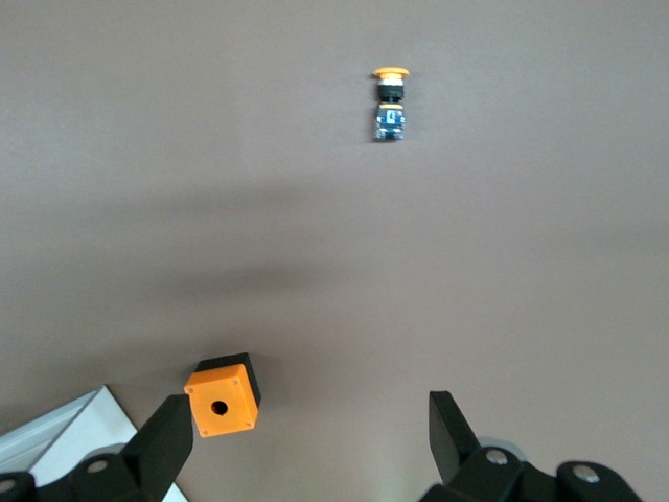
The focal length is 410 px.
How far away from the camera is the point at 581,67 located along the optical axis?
47.2 cm

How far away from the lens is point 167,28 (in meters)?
0.46

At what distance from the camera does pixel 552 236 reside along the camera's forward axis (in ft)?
1.72

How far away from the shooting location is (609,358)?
57.0 centimetres

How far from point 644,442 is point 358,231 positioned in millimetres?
548

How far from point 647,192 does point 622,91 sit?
0.13 metres

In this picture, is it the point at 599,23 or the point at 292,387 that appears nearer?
the point at 599,23

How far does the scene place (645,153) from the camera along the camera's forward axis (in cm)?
49.8

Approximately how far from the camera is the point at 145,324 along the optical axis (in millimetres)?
550

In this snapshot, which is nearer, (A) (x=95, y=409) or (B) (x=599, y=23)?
(B) (x=599, y=23)

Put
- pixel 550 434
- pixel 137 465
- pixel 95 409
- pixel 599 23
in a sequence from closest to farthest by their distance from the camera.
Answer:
pixel 137 465
pixel 599 23
pixel 95 409
pixel 550 434

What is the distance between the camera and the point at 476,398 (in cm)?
58.5

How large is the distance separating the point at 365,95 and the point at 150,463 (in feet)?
1.47

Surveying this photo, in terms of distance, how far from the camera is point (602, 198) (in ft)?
1.68

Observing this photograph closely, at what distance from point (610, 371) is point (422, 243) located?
0.34 metres

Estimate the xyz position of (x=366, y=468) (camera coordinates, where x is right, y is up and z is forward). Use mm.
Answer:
(45, -329, 614)

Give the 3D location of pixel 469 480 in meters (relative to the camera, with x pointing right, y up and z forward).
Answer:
(0.032, -0.055, 0.097)

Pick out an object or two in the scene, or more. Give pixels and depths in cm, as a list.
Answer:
- orange box (222, 395): 51.0 cm
